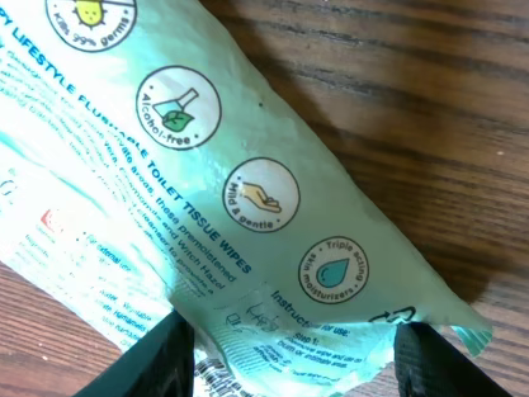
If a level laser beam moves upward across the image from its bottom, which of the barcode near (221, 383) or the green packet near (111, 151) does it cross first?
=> the barcode
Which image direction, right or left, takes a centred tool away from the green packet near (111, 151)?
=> right
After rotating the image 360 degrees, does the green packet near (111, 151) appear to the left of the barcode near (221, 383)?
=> yes
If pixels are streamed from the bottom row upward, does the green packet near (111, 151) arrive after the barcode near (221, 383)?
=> yes
